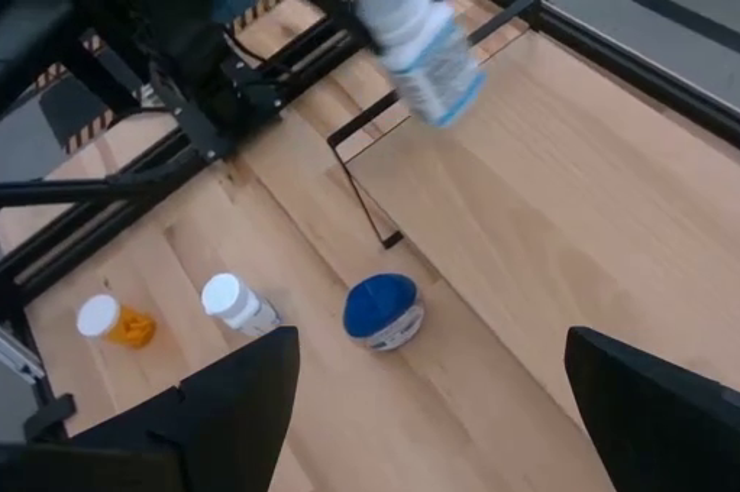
Can you tell how far the white cap @ (99, 313) is from the camera? Use mm.
480
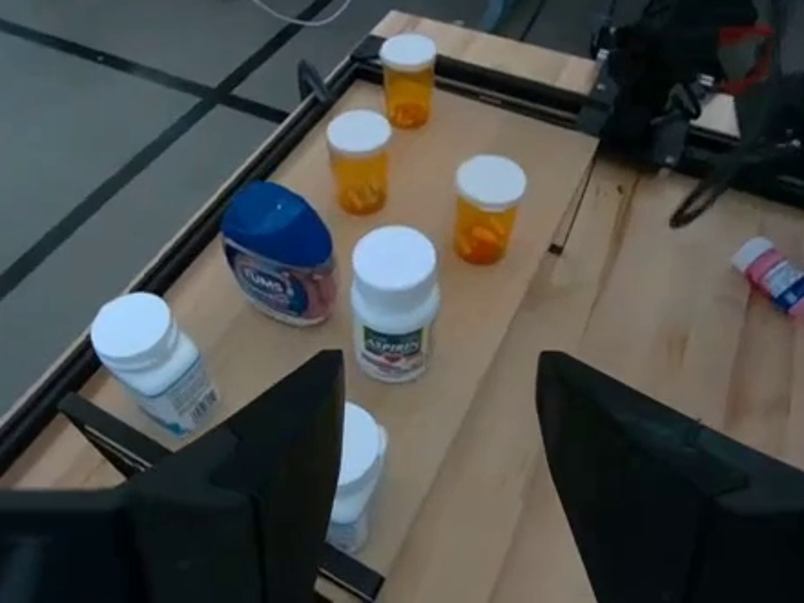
Can you tell how far the white cap @ (491, 175) is from the camera? Use mm.
380
